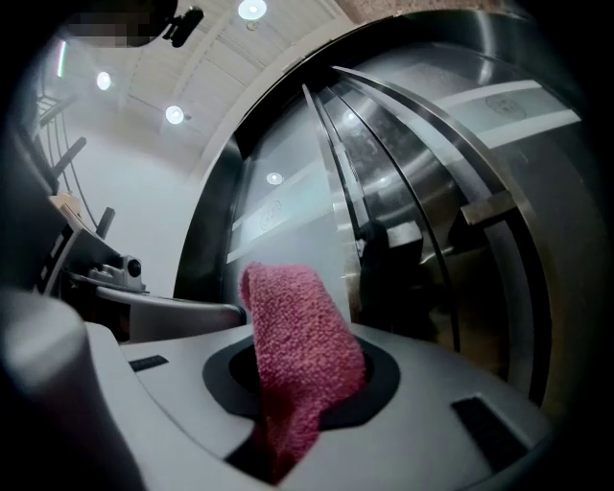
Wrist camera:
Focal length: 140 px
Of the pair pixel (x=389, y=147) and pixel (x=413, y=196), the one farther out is pixel (x=389, y=147).
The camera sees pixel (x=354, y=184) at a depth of 0.310 m.
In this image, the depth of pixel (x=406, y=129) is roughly 0.255 m.
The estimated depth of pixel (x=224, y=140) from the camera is 2.935 m.
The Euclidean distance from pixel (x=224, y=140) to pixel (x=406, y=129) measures 4.317 m.
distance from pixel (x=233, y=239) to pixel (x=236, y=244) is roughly 0.060 m
